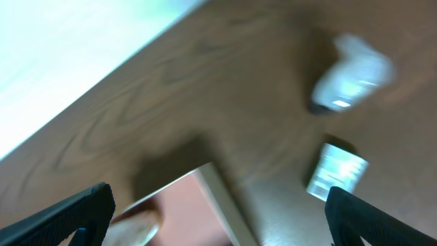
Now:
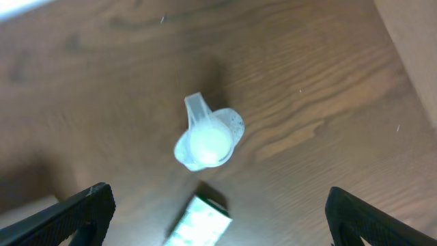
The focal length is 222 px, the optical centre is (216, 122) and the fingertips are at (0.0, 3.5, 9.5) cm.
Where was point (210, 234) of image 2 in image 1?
[350, 175]
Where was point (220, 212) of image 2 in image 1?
[356, 156]
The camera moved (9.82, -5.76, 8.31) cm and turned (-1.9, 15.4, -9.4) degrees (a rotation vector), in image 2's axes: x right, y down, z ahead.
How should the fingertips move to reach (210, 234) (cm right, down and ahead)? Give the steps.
In image 1: (350, 175)
Lens distortion: small
Without the rotation = (350, 175) rotated by (1.9, -15.4, 9.4) degrees = (270, 176)
Shift in x = 270 - 210 = 60 px
Pixels from centre = 270 - 216 = 54 px
Depth = (focal length · move right - pixels from centre · move ahead) / shift = (222 · 9.82 - 54 · 8.31) / 60 = (2180.04 - 448.74) / 60 = 1731.3 / 60 = 28.9 cm
Right of the camera ≈ -0.8 cm
Down from the camera ≈ 14.8 cm
From the fingertips = (right, down, depth) - fingertips = (-0.8, 14.8, 28.9) - (0.0, 3.5, 9.5) = (-0.8, 11.3, 19.4) cm
Between the fingers? no
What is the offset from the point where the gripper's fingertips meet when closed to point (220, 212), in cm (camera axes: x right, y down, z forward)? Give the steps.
In image 1: (356, 156)
Lens distortion: small
Without the rotation = (356, 156) rotated by (1.9, -15.4, 9.4) degrees = (277, 160)
Shift in x = 277 - 220 = 57 px
Pixels from centre = 277 - 216 = 61 px
Depth = (focal length · move right - pixels from centre · move ahead) / shift = (222 · 9.82 - 61 · 8.31) / 57 = (2180.04 - 506.91) / 57 = 1673.13 / 57 = 29.4 cm
Right of the camera = (x - centre x) · depth / focal length = (220 - 216) · 29.4 / 222 = 0.5 cm
Down from the camera = (y - centre y) · depth / focal length = (212 - 122) · 29.4 / 222 = 11.9 cm
From the fingertips = (right, down, depth) - fingertips = (0.5, 11.9, 29.4) - (0.0, 3.5, 9.5) = (0.5, 8.4, 19.9) cm
Between the fingers? no
